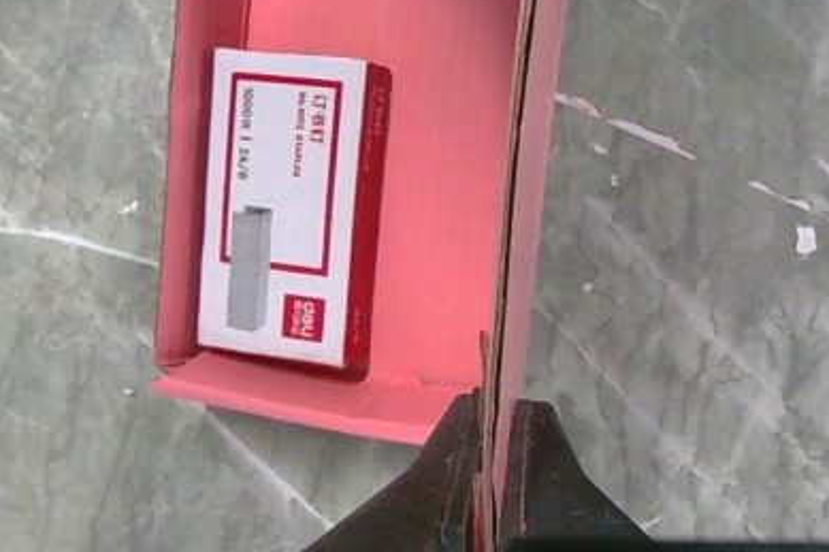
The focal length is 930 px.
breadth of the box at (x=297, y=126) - 1.5 in
